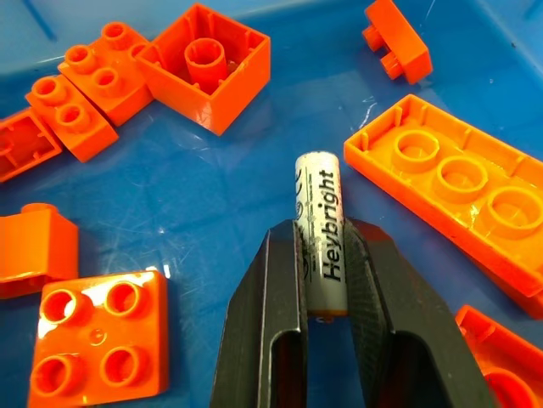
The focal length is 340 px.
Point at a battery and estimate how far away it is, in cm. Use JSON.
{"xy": [321, 230], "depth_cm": 9.5}
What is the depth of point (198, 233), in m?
0.107
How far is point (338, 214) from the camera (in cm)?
9.9
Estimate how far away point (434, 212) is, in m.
0.098
